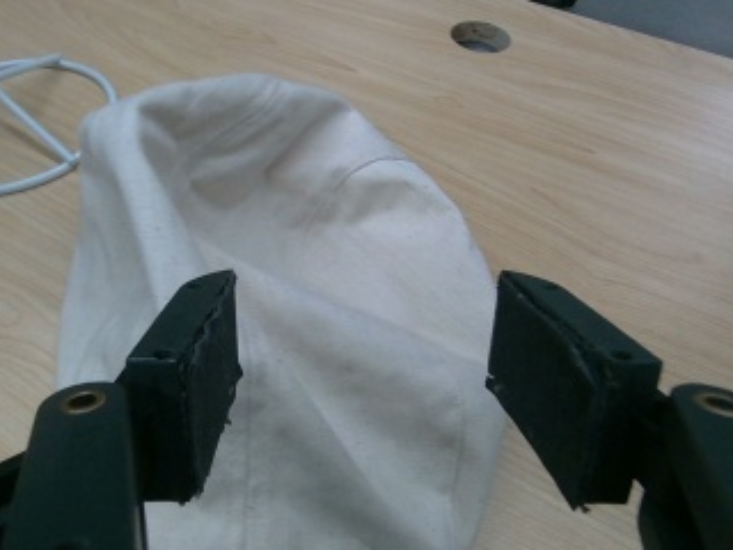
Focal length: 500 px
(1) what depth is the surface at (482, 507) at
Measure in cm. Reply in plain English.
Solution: The distance from the camera to the surface at (482, 507) is 19.0 cm.
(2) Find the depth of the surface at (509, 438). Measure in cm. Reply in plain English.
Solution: The z-distance from the camera to the surface at (509, 438) is 21.6 cm.
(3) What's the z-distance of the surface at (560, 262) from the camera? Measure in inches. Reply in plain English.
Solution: From the lens, the surface at (560, 262) is about 11.0 in away.
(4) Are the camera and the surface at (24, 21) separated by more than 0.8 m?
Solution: no
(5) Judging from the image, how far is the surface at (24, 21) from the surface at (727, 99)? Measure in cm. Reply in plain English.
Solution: Taking depth into account, the surface at (24, 21) and the surface at (727, 99) are 54.2 cm apart.
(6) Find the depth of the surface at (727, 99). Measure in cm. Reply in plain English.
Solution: From the viewpoint of this photo, the surface at (727, 99) is 39.1 cm away.
